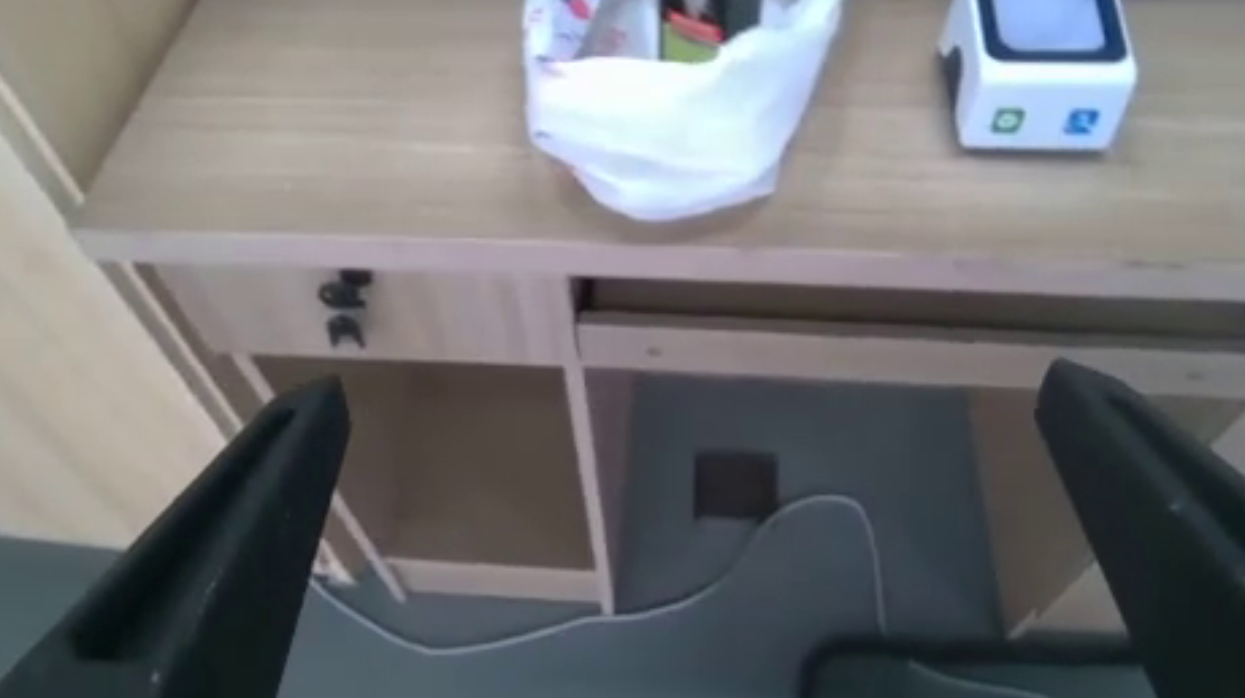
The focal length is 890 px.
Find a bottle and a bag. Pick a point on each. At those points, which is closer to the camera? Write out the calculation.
Bottle: pixel (694, 31), depth ≈ 58.7 cm
Bag: pixel (669, 133), depth ≈ 49.7 cm
Depths: 49.7 < 58.7
Answer: bag
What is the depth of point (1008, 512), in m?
1.141
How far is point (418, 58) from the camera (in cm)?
64.9
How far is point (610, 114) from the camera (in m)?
0.493
